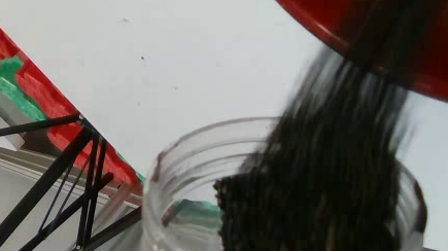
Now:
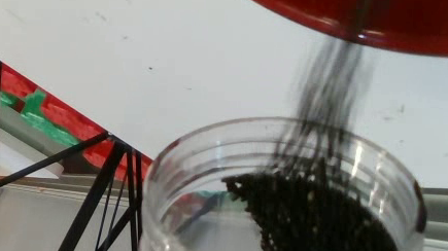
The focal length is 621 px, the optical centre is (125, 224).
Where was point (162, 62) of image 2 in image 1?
[155, 54]
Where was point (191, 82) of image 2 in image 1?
[179, 82]
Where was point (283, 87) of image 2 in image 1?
[270, 108]
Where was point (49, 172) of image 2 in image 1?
[8, 142]
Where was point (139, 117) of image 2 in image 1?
[117, 106]
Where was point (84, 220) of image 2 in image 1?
[36, 198]
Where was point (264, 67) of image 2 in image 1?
[256, 83]
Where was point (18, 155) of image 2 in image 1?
out of view
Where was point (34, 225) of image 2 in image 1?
out of view
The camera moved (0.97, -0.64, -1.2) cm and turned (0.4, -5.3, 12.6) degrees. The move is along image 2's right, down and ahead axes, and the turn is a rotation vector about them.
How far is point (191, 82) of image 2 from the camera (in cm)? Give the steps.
Match in image 1: (179, 82)
Lens distortion: small
Corrected for the turn = (179, 82) rotated by (-0.4, 5.3, -12.6) degrees = (205, 70)
Shift in x = 205 − 191 = 14 px
Pixels from centre = 205 − 125 = 80 px
Depth = (focal length × move right − pixels from centre × move ahead) / shift = (621 × 0.97 − 80 × (-1.2)) / 14 = (602.37 − (-96)) / 14 = 698.37 / 14 = 49.9 cm
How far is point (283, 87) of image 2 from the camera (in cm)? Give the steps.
Match in image 1: (270, 108)
Lens distortion: small
Corrected for the turn = (270, 108) rotated by (-0.4, 5.3, -12.6) degrees = (302, 74)
Shift in x = 302 − 283 = 19 px
Pixels from centre = 302 − 125 = 177 px
Depth = (focal length × move right − pixels from centre × move ahead) / shift = (621 × 0.97 − 177 × (-1.2)) / 19 = (602.37 − (-212.4)) / 19 = 814.77 / 19 = 42.9 cm
